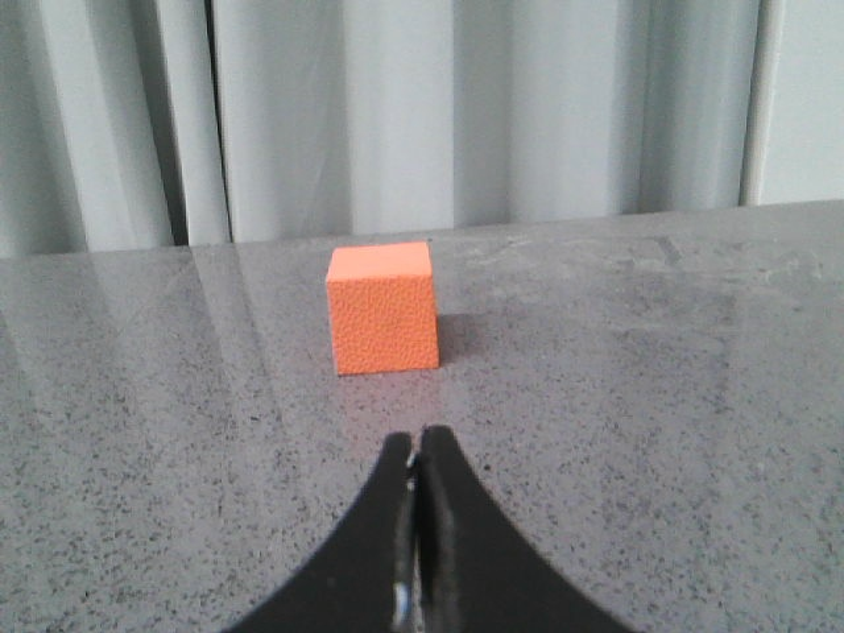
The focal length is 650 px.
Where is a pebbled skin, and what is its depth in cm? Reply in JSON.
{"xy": [384, 307], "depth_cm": 36.2}
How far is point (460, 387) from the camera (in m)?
0.356
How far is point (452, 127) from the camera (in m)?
0.633
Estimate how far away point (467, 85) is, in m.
0.626
